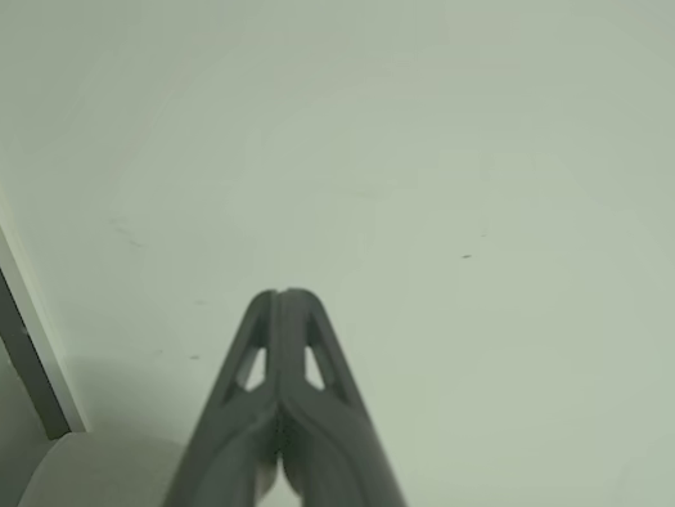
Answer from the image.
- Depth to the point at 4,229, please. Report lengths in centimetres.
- The camera is 66.6 cm from the point at 4,229.
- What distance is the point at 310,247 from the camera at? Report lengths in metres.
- Roughly 0.688 m.
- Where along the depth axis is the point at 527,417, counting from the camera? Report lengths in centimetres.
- The camera is 75.7 cm from the point at 527,417.
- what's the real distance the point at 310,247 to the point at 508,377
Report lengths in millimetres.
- About 281 mm apart.
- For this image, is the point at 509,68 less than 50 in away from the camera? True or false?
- True.
